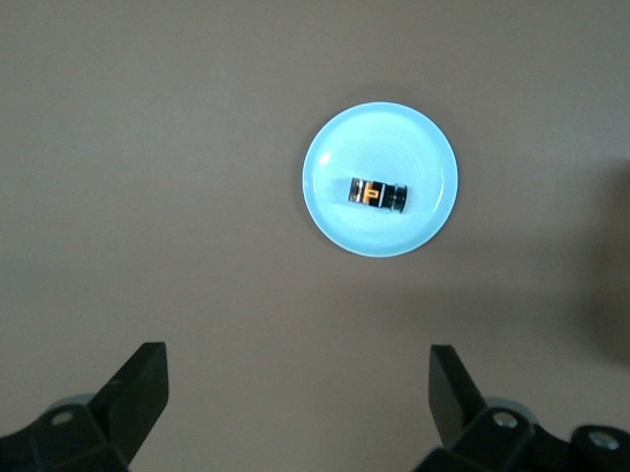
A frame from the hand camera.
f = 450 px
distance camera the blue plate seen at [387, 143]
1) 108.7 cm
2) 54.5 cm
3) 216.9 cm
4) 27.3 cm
2)
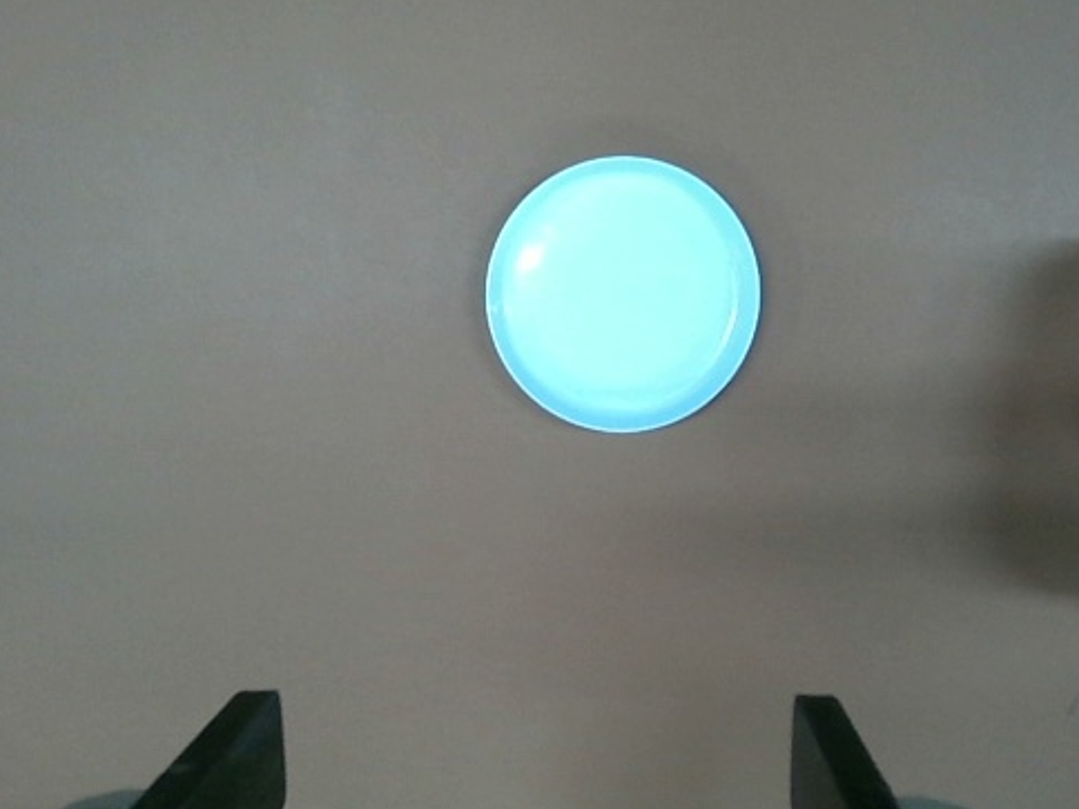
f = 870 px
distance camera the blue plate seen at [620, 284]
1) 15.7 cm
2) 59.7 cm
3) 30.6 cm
2)
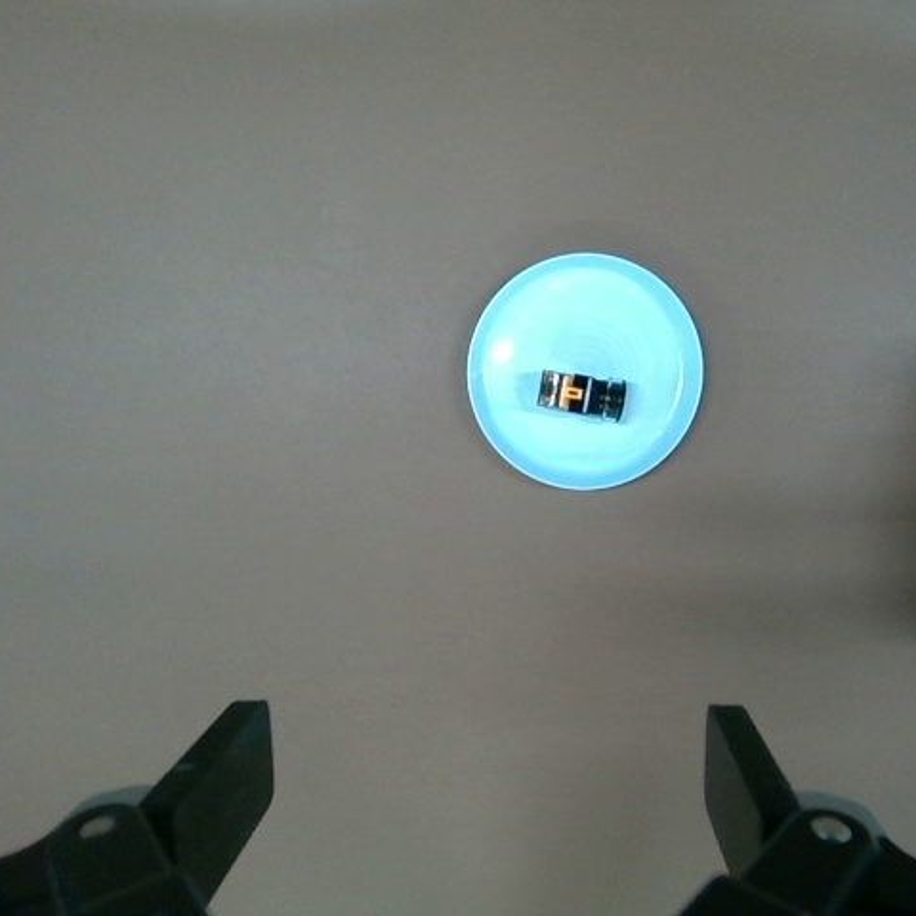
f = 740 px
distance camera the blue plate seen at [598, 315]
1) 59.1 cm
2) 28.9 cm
1)
